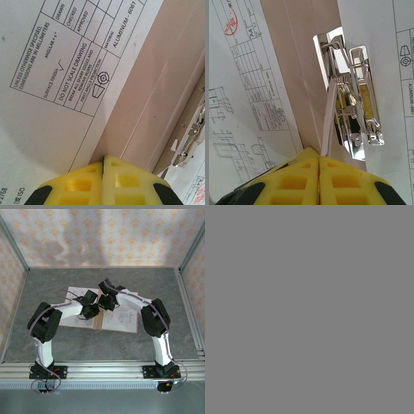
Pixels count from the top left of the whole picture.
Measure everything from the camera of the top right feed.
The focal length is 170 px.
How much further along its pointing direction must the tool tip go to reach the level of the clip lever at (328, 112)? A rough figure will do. Around 3 centimeters to go.
